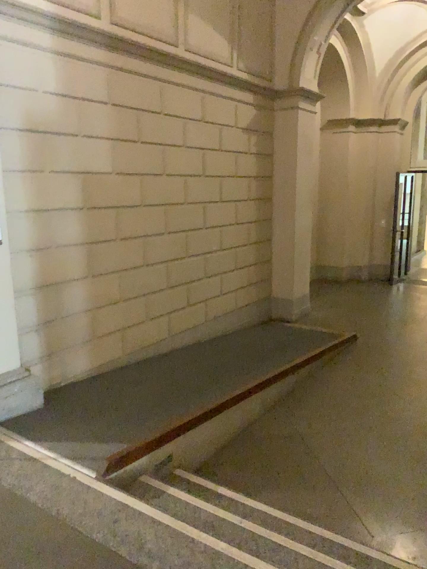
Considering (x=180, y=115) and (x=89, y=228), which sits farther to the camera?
(x=180, y=115)

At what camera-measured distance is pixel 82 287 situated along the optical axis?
3.91m

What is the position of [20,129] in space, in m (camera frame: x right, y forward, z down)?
(-1.34, 3.28, -1.06)

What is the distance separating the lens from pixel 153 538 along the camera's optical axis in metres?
2.07

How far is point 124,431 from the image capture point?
304 cm

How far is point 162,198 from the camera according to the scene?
15.1 ft

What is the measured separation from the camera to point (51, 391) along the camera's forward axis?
146 inches

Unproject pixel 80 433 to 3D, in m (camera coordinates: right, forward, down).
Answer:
(-0.85, 3.01, 0.95)

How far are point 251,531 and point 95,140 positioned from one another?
10.1ft

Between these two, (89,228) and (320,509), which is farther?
(89,228)

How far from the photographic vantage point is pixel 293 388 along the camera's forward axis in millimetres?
4484

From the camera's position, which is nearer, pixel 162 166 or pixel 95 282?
pixel 95 282

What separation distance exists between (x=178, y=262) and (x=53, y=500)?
290 cm

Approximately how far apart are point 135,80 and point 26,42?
1.11m

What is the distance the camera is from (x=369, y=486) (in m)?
3.06

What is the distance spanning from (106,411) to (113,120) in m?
2.38

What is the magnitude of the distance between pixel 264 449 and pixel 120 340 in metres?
1.65

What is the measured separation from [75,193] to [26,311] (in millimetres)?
1007

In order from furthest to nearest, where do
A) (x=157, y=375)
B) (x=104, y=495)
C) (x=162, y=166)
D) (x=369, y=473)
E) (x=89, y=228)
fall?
(x=162, y=166) > (x=157, y=375) > (x=89, y=228) > (x=369, y=473) > (x=104, y=495)

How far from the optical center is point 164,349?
4.91 meters

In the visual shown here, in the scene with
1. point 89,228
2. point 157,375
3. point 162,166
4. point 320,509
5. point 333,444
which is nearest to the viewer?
point 320,509

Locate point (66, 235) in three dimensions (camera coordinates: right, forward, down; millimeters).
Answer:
(-1157, 3721, -370)

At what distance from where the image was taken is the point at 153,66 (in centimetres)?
434
